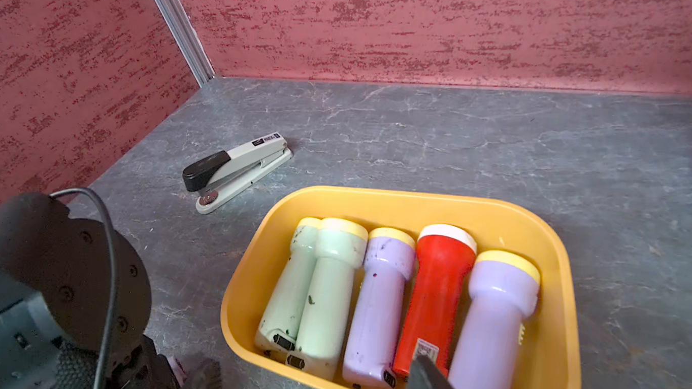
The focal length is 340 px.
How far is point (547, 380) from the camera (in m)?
0.21
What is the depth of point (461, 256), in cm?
27.8
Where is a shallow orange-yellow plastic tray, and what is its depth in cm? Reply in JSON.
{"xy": [503, 226], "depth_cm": 27.5}
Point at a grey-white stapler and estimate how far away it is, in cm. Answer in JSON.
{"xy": [222, 173], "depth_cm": 46.0}
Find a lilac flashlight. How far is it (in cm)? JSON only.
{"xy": [388, 264], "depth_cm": 29.0}
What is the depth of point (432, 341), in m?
0.25
